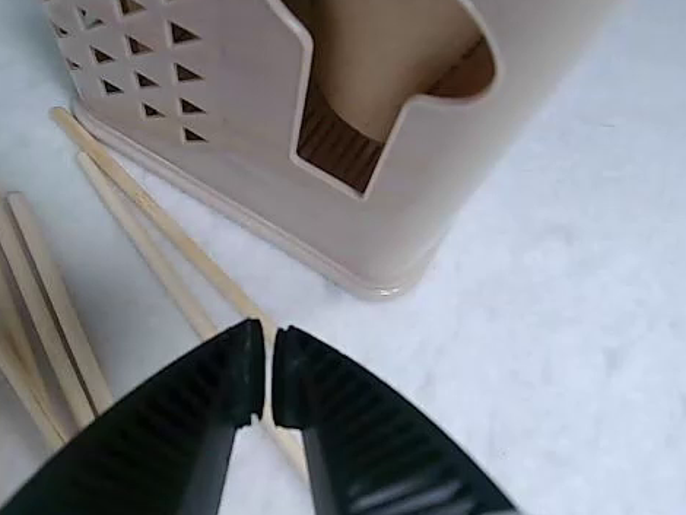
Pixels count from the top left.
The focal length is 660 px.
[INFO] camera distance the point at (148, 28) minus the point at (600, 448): -5.2 centimeters
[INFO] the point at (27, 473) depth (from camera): 18.7 centimeters
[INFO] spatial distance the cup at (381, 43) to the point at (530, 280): 13.0 centimeters
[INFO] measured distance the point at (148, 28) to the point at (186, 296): 8.7 centimeters
